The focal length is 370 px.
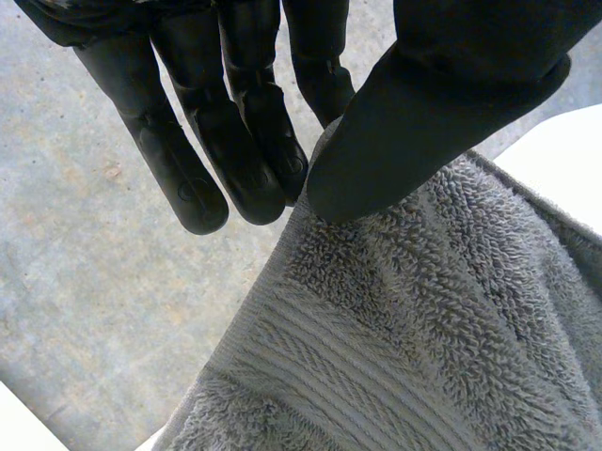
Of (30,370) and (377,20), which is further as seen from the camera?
(377,20)

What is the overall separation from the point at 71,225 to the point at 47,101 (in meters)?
0.200

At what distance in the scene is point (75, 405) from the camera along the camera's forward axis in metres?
0.606

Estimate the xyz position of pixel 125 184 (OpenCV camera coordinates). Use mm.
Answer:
(-297, -74, 619)

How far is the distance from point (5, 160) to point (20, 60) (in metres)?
0.155

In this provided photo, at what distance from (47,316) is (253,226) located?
365 mm

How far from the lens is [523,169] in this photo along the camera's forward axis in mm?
772

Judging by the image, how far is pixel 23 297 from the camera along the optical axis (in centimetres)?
57.7

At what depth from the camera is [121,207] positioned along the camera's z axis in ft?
2.027

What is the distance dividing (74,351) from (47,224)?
0.214 m

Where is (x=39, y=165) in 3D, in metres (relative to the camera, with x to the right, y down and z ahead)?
(-0.414, -0.099, 0.576)

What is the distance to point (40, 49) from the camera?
1.875ft

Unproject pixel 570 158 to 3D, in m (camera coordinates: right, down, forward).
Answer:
(0.512, -0.134, 0.697)

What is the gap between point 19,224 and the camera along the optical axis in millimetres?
571

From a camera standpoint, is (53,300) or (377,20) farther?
(377,20)

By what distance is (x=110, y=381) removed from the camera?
0.622 m

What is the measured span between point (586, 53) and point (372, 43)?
62.1cm

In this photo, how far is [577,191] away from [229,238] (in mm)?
614

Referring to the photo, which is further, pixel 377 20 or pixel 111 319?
pixel 377 20

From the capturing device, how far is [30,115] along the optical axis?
570 millimetres

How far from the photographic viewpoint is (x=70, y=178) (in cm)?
59.1
